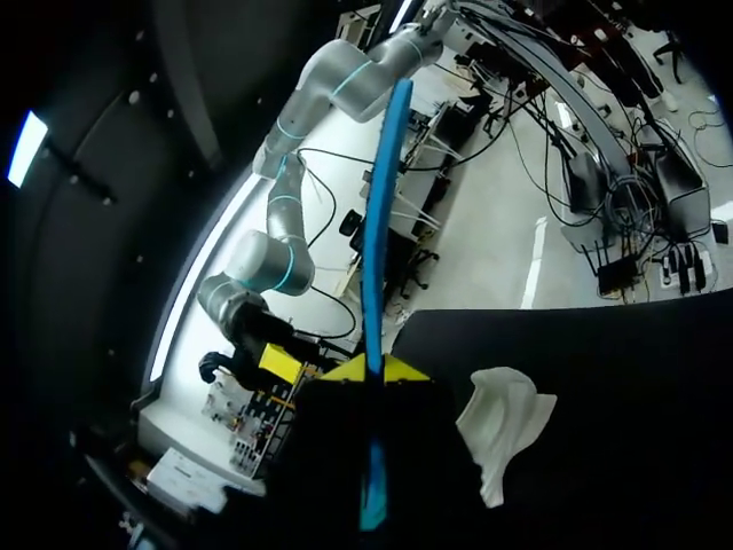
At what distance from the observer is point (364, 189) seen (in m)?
3.670

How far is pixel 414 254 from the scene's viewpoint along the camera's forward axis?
318.0 centimetres

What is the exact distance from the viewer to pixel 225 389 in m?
2.779

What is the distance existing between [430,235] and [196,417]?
15.606 ft

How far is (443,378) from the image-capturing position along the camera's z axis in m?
0.449

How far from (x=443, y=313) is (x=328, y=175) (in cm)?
352.9

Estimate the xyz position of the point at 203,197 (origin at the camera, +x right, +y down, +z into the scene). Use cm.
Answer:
(-243.6, -104.6, 275.6)

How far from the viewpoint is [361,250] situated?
2.444m

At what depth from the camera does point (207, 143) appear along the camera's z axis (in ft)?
7.091

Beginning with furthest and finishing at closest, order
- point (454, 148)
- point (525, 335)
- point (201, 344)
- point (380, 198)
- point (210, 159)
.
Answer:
point (454, 148)
point (201, 344)
point (210, 159)
point (525, 335)
point (380, 198)

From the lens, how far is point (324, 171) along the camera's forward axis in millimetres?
3609

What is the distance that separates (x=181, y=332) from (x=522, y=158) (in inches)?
195.96

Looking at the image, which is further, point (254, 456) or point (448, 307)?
point (254, 456)

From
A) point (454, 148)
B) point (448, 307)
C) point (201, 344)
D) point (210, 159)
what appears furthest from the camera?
point (454, 148)

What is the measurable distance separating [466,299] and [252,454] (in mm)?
3732

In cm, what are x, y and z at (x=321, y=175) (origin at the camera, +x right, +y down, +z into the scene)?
(-80.2, -149.8, 358.5)

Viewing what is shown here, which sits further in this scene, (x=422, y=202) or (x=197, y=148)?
(x=422, y=202)

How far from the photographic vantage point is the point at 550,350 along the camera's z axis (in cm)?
26.0

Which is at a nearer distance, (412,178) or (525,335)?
(525,335)

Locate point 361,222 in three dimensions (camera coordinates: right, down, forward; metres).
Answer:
(-0.107, -0.489, 2.473)

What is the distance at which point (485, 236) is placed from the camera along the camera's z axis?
201.7cm

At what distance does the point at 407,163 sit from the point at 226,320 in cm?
363.1

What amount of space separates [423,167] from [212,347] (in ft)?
14.765
